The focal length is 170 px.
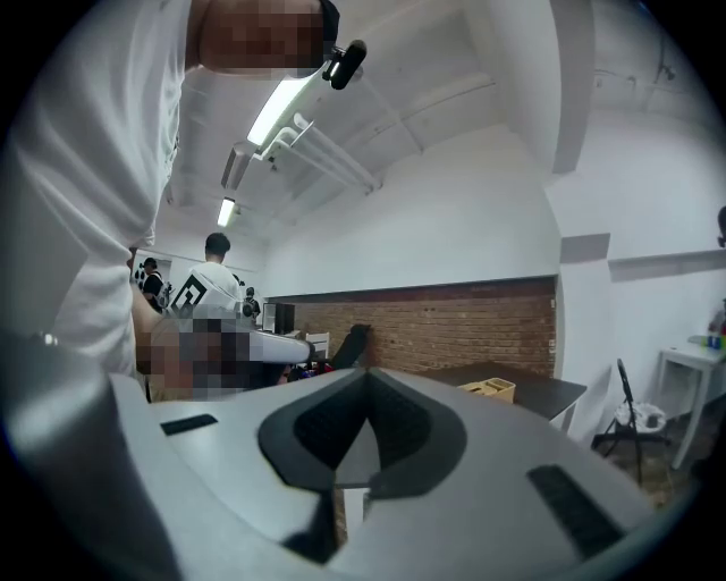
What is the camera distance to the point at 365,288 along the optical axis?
197.4cm

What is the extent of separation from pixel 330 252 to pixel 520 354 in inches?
98.93

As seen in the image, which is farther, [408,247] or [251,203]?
[251,203]

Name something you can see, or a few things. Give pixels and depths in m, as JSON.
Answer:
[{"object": "box", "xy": [487, 390], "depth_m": 0.536}]

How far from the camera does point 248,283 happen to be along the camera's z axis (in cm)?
403.9

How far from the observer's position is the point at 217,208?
2.817 m

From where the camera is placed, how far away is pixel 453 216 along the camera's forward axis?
4.610 feet

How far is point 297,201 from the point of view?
2831 millimetres

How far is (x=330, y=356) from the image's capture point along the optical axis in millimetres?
2415

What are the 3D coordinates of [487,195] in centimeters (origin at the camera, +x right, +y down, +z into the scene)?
(102.8, -78.0, 121.0)

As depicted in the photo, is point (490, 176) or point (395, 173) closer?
point (490, 176)

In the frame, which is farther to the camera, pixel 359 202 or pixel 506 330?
pixel 359 202

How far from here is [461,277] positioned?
131.9 centimetres

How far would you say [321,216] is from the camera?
283.9cm

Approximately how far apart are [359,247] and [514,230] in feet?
5.392

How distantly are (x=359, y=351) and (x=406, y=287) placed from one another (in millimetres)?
809

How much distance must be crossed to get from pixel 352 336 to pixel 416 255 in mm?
1180

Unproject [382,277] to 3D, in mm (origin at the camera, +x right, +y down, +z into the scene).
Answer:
(157, -91, 1835)
